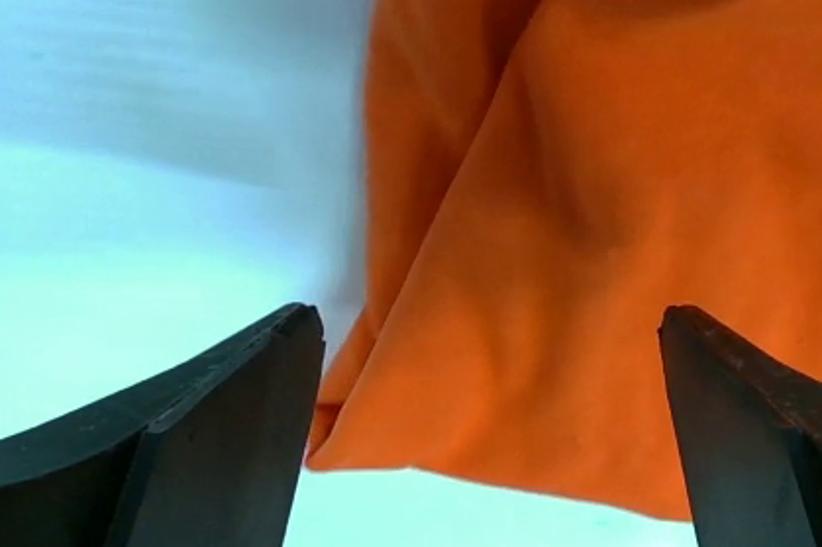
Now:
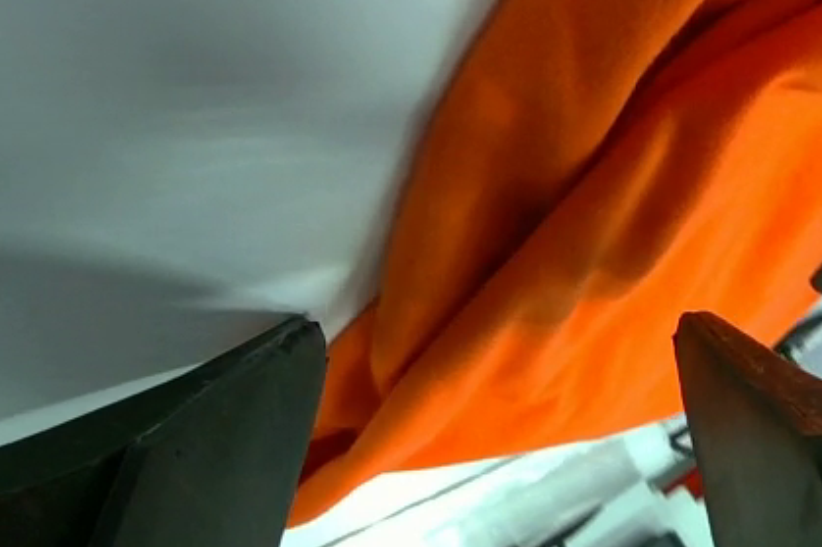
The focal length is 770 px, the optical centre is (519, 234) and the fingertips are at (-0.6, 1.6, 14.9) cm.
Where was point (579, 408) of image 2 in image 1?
[612, 459]
